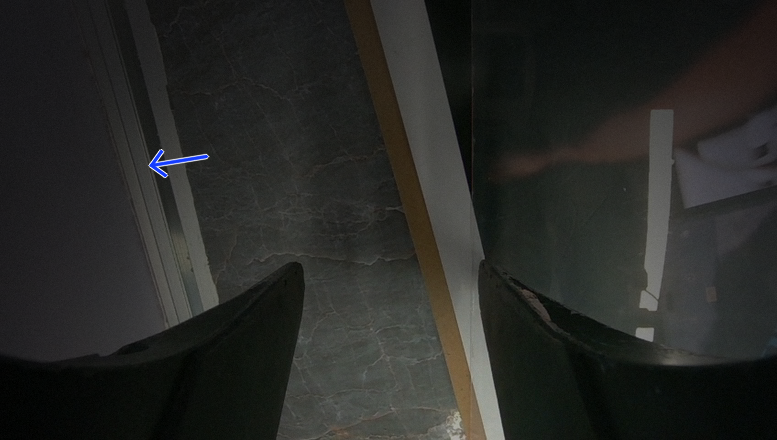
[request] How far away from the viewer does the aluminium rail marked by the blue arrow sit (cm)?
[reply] Roughly 18.9 cm.
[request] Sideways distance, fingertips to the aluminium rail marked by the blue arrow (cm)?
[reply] Left 11.5 cm.
